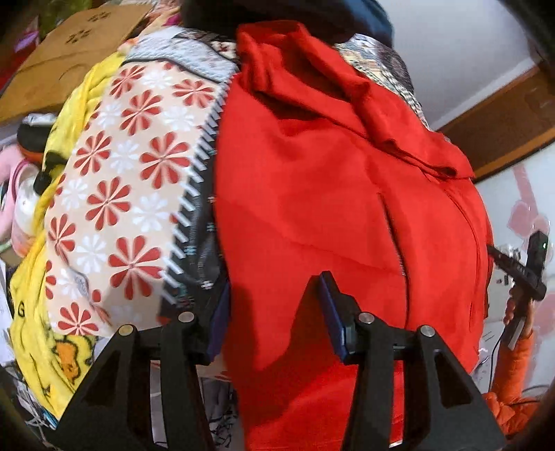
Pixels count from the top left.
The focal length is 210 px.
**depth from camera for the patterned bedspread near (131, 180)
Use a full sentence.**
Measured from the camera, the patterned bedspread near (131, 180) is 123 millimetres away.

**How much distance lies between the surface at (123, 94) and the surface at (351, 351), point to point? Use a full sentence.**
The actual distance between the surface at (123, 94) and the surface at (351, 351) is close to 241 millimetres.

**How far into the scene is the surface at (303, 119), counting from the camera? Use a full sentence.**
From where the picture was taken, the surface at (303, 119) is about 184 millimetres away.

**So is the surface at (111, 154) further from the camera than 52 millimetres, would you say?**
yes

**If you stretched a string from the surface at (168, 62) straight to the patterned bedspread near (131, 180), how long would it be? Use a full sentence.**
The actual distance between the surface at (168, 62) and the patterned bedspread near (131, 180) is close to 127 millimetres.

